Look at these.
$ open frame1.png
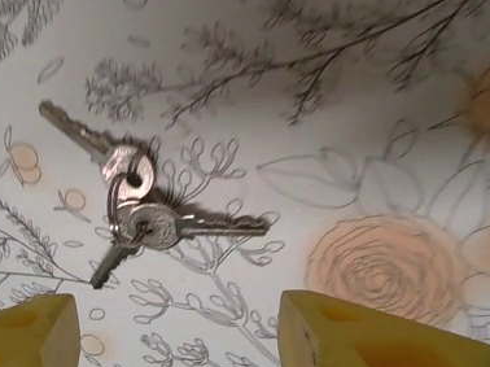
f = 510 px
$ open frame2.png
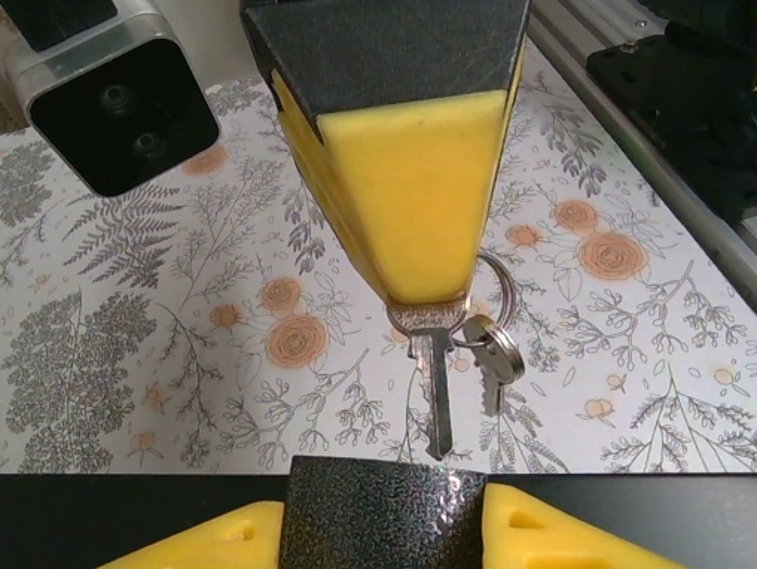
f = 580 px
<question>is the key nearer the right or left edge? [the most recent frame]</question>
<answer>Right.</answer>
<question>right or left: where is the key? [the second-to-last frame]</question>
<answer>Left.</answer>
